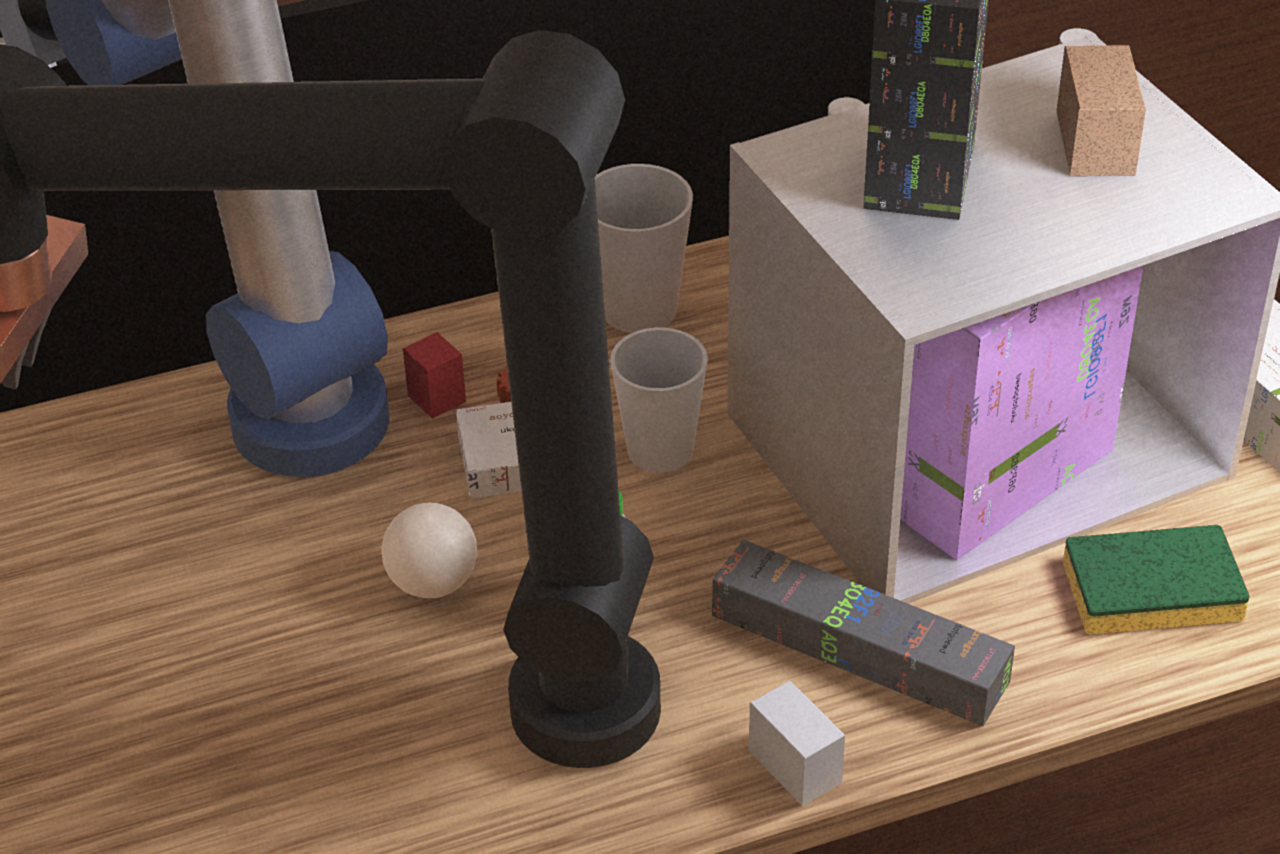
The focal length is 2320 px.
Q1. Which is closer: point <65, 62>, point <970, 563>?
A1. Point <970, 563>

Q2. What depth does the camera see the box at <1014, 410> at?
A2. 1.59 meters

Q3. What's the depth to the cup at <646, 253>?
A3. 1.78 meters

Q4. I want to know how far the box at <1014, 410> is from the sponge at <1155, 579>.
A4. 0.15 meters

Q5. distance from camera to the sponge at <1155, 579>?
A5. 1.60 meters

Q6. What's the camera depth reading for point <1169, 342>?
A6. 1.72 meters

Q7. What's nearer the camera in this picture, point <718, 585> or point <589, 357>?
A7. Point <589, 357>

